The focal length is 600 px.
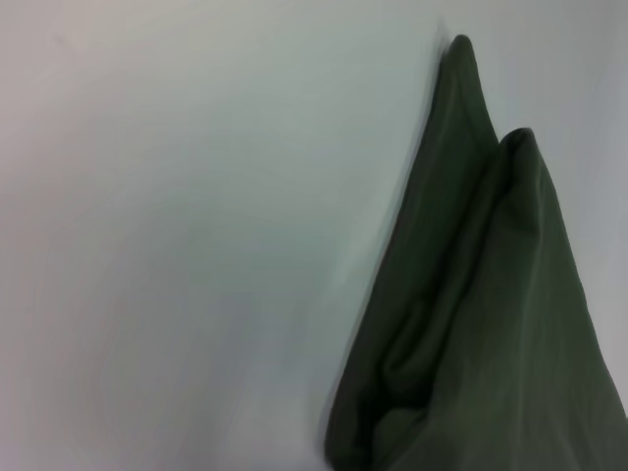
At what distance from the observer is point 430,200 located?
0.246m

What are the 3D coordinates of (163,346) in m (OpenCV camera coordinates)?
(-0.034, 0.025, 0.139)

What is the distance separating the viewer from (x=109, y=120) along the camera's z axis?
13.2cm

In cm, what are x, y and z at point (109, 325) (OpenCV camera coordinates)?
(-4.2, 1.8, 12.8)

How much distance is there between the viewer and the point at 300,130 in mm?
191

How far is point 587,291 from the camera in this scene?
1.583ft

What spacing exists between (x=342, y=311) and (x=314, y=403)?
0.033m

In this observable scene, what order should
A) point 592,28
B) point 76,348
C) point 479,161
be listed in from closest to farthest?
point 76,348
point 479,161
point 592,28

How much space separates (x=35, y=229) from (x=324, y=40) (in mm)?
125

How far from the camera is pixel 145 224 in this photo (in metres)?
0.138

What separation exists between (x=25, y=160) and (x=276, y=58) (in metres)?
0.090

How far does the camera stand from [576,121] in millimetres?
498

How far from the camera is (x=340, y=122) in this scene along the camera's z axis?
209 mm

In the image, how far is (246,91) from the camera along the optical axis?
0.560 feet

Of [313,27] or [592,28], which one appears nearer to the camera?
[313,27]

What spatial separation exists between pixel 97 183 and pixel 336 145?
9.7 cm

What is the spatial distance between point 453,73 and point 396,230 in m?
0.092

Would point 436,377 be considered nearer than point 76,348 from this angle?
No

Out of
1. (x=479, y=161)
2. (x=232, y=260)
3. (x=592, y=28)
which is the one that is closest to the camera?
(x=232, y=260)

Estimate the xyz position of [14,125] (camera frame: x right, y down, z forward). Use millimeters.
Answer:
(-56, -22, 115)

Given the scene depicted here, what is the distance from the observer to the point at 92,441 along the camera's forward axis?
12.3cm

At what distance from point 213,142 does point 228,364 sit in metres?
0.058

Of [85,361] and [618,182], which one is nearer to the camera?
[85,361]
